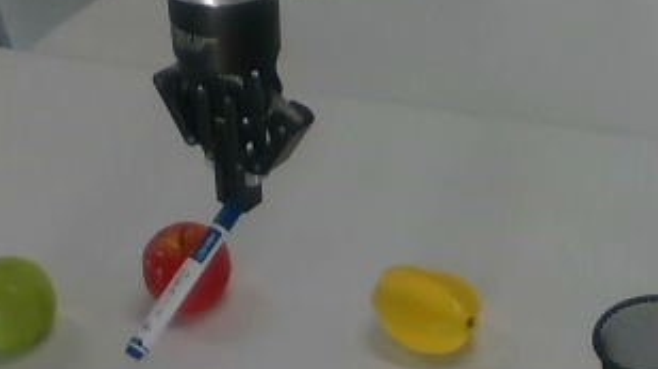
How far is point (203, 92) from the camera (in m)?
0.91
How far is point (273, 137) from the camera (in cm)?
90.0
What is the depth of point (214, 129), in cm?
93.4
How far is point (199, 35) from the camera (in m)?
0.86
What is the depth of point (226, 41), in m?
0.86
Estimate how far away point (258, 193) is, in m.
0.96
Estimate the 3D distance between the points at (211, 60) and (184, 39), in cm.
2.4
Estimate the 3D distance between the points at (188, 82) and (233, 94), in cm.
4.8
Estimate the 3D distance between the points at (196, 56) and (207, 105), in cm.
5.7
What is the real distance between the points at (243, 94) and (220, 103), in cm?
1.9
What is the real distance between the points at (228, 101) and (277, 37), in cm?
5.6
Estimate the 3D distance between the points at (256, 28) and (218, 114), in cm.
8.7
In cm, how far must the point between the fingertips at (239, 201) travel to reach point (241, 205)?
1.7
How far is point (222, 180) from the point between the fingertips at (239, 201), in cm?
2.4
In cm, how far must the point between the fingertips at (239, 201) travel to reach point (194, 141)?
5.8
